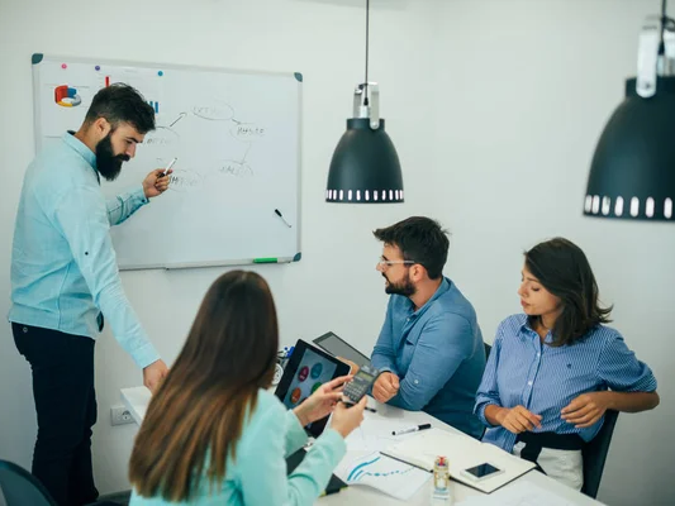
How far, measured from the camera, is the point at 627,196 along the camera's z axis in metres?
1.18

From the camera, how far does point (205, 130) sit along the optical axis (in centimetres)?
324

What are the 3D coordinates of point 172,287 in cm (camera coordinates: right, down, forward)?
(-83, 17, 326)

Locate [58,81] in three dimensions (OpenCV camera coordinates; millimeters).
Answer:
(-1238, -763, 2881)

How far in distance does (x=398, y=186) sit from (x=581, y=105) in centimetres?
124

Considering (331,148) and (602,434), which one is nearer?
(602,434)

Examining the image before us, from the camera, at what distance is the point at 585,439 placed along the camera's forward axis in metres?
2.02

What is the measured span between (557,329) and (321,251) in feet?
5.86

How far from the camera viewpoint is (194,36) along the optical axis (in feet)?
10.5

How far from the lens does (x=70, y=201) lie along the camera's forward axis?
2320mm

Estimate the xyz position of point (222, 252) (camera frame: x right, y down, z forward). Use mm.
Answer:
(-598, -3, 3372)

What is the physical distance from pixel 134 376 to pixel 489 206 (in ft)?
6.83

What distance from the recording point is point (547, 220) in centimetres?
324

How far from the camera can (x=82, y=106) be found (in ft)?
9.66

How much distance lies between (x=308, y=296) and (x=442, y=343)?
1.41 meters

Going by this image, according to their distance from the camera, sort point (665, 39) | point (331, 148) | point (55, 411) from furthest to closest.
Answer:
point (331, 148) > point (55, 411) > point (665, 39)

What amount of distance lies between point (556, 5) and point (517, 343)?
1.79 metres

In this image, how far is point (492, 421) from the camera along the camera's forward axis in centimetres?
211

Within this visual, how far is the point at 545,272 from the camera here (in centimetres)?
210

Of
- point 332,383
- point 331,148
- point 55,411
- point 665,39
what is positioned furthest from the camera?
point 331,148

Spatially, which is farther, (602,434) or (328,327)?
(328,327)

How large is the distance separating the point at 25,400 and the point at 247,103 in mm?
1779

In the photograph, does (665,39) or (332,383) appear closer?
(665,39)
